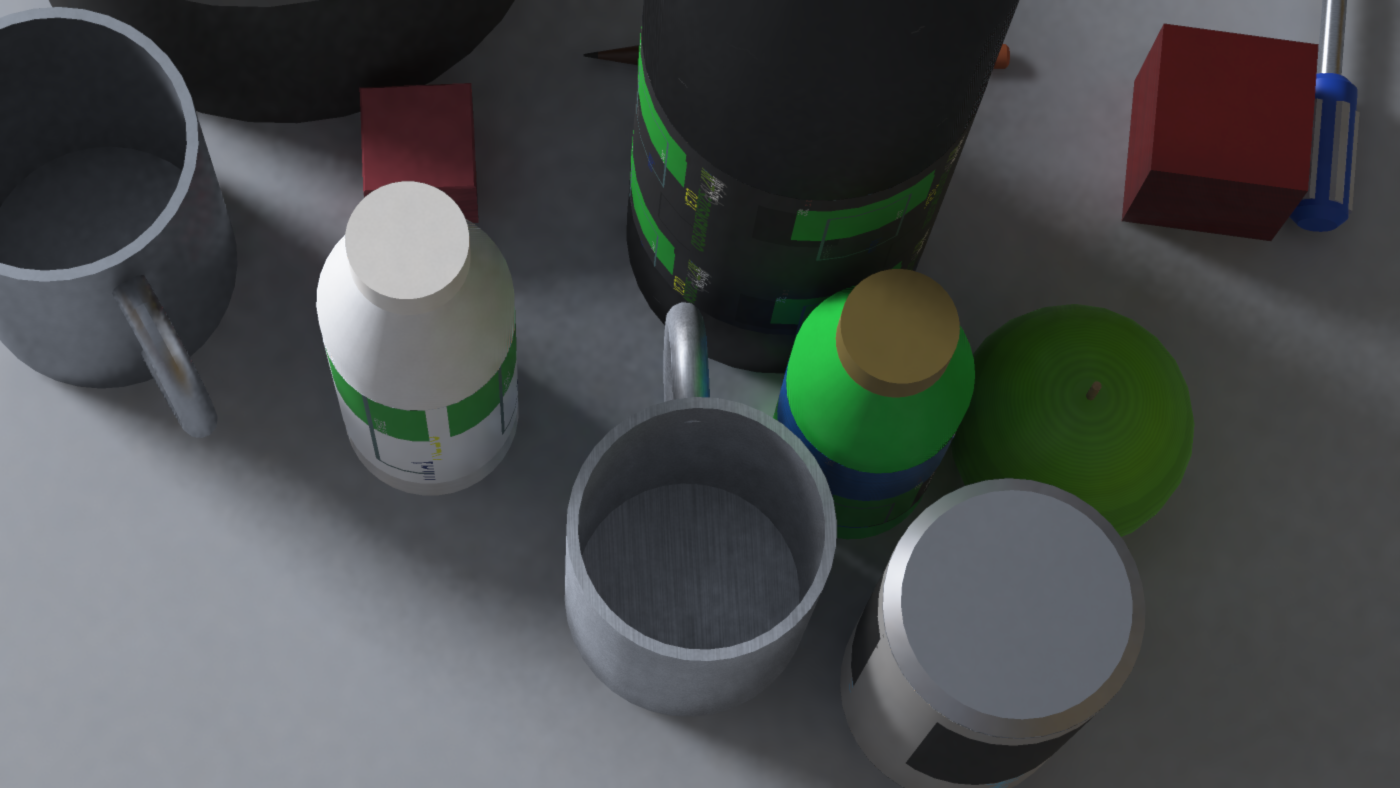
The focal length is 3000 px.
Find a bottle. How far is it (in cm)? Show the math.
Pixel: (878, 394)
Edge pixels: (803, 442), (971, 354)
Apparent span = sqrt((971 - 803)^2 + (442 - 354)^2) = 190 px
Actual span ≈ 5.1 cm
Depth = focal length * actual span / apparent span = 3000 * 5.1 / 190 = 80.5 cm
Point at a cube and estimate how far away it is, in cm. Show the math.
Pixel: (421, 140)
Edge pixels: (362, 157), (474, 152)
Apparent span = sqrt((474 - 362)^2 + (157 - 152)^2) = 112 px
Actual span ≈ 3.2 cm
Depth = focal length * actual span / apparent span = 3000 * 3.2 / 112 = 85.7 cm
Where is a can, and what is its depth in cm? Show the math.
Pixel: (991, 636)
Edge pixels: (877, 584), (1107, 701)
Apparent span = sqrt((1107 - 877)^2 + (701 - 584)^2) = 258 px
Actual span ≈ 6.4 cm
Depth = focal length * actual span / apparent span = 3000 * 6.4 / 258 = 74.4 cm
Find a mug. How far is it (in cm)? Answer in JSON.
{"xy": [695, 543], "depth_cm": 86.6}
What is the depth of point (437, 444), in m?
0.81
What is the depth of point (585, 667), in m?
0.86
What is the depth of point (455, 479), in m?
0.86
